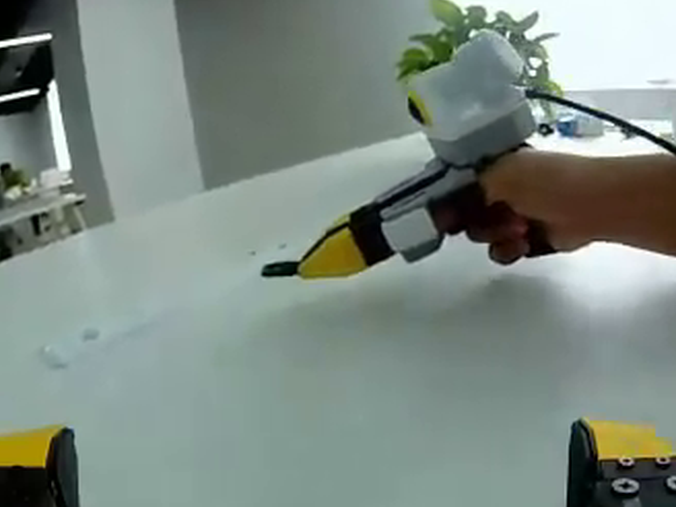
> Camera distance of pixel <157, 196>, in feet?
7.7
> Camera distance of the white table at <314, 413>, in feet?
0.7
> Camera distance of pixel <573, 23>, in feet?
5.6
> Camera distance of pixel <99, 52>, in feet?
6.6
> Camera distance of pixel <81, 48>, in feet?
6.4
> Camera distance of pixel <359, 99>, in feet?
8.0
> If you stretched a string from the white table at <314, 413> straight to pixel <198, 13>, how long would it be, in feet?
11.6
